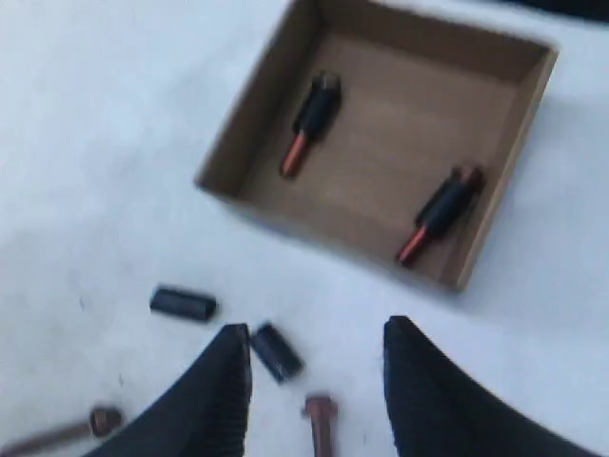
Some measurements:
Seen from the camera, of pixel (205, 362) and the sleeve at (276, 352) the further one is the sleeve at (276, 352).
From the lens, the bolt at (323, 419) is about 9.3 inches away.
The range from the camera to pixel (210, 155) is 9.5 inches.
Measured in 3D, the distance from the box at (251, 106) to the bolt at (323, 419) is 6.6 inches.
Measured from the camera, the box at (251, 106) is 10.0 inches away.
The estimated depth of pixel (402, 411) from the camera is 3.8 inches.
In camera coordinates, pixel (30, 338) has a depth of 10.6 inches.
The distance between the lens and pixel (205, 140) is 11.0 inches.
